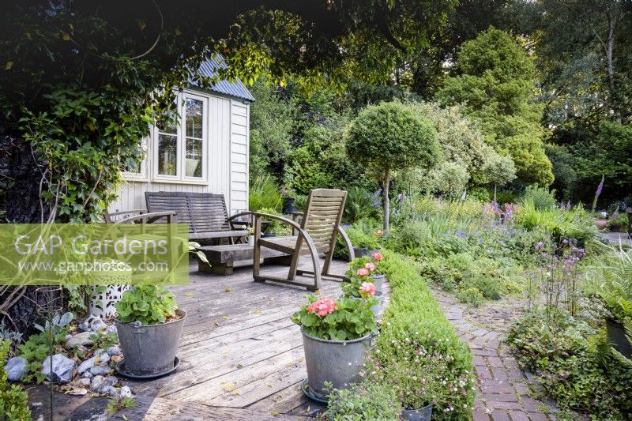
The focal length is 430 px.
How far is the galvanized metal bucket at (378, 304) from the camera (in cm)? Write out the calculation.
Opposite edges: (380, 291), (375, 315)
Actual size ≈ 13.8 cm
Size in the image = √((380 − 375)² + (315 − 291)²) = 25 px
Depth = focal length × actual size ÷ size in the image = 430 × 13.8 ÷ 25 = 237.4 cm
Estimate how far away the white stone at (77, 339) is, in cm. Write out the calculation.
Opposite edges: (65, 344), (93, 339)
Actual size ≈ 17.5 cm
Size in the image = √((93 − 65)² + (344 − 339)²) = 28 px
Depth = focal length × actual size ÷ size in the image = 430 × 17.5 ÷ 28 = 268.8 cm
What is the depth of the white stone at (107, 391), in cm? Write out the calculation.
Opposite edges: (100, 389), (118, 392)
Actual size ≈ 8.8 cm
Size in the image = √((118 − 100)² + (392 − 389)²) = 18 px
Depth = focal length × actual size ÷ size in the image = 430 × 8.8 ÷ 18 = 210.2 cm
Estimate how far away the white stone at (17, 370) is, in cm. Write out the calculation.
Opposite edges: (16, 356), (16, 381)
Actual size ≈ 13.3 cm
Size in the image = 381 − 356 = 25 px
Depth = focal length × actual size ÷ size in the image = 430 × 13.3 ÷ 25 = 228.8 cm
